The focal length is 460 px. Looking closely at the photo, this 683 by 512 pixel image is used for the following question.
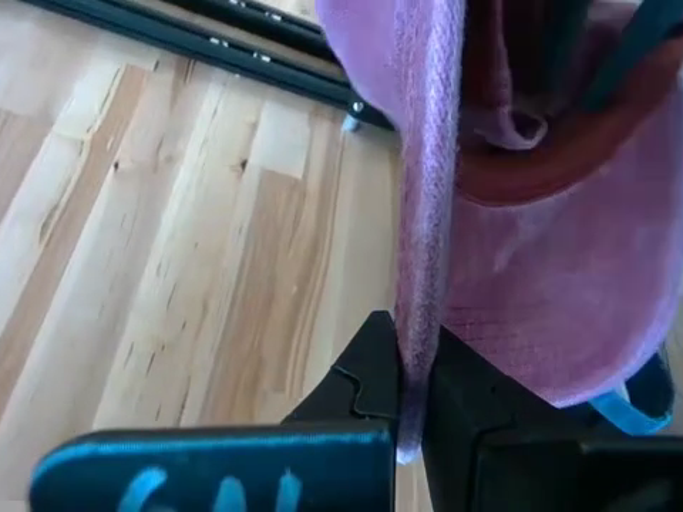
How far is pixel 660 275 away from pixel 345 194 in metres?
0.26

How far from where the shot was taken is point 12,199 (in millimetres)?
308

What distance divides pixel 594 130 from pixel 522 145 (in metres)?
0.03

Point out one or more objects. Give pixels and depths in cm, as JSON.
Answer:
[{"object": "red hat", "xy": [557, 242], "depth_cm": 16.7}]

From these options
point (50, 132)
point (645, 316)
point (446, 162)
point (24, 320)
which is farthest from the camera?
point (50, 132)

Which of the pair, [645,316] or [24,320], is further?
[24,320]

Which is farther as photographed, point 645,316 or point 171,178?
point 171,178

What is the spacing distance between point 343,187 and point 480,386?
0.33 meters

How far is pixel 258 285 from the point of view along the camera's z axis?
1.092 feet

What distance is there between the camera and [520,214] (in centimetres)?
16.5

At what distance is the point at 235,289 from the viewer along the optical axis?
0.33 m

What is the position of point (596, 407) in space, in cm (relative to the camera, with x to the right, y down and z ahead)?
(15.2, 9.0, 26.2)

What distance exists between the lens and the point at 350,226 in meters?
0.38

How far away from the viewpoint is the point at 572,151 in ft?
0.55

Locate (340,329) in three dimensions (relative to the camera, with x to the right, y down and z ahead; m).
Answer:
(0.000, 0.054, 0.338)

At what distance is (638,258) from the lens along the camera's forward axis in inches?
6.37

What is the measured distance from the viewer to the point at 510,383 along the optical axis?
70 mm

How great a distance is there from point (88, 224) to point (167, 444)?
32.2 cm
